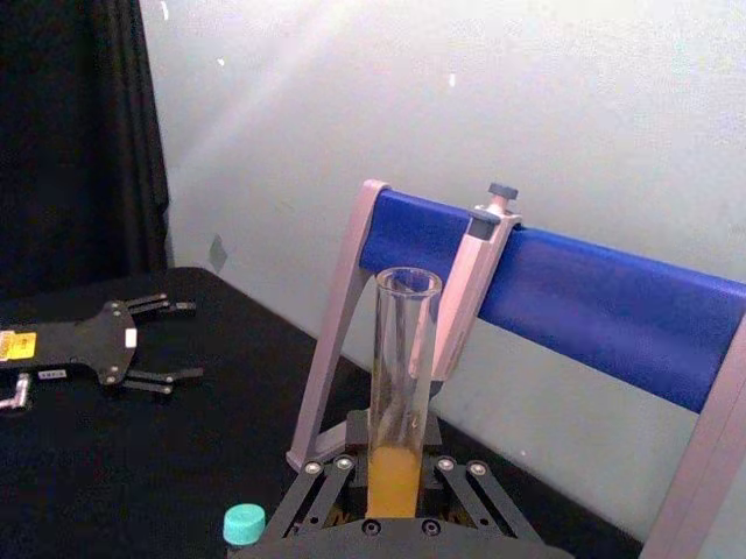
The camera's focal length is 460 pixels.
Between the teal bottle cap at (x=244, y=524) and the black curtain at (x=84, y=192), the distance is 860 millimeters.
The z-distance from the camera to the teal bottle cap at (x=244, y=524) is 239 millimeters.
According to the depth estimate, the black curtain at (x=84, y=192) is 882 millimeters from the camera.
